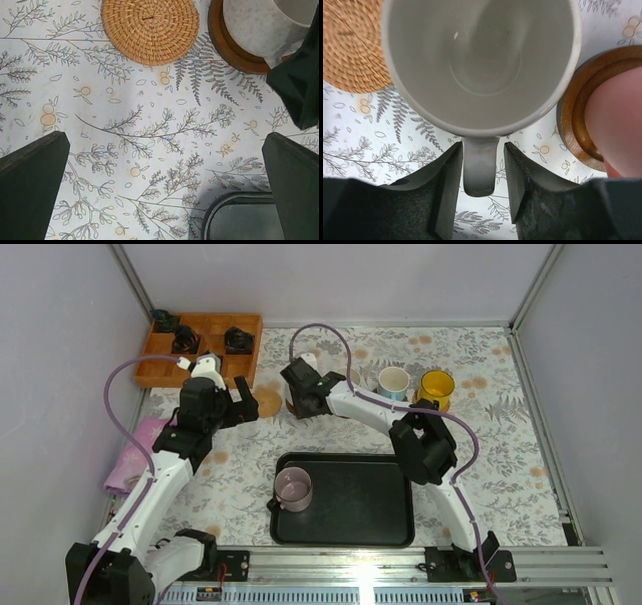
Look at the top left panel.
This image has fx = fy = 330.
Relative to my gripper, is the dark brown coaster at 226,46 on the left or the right? -> Right.
How far should the hand move laterally to line up with the woven tan coaster at 151,18? (in millimeters) -> Left: 18 mm.
What's the along-axis gap between the gripper tips and the dark brown coaster at 226,46? (in millimeters) -> About 179 mm.
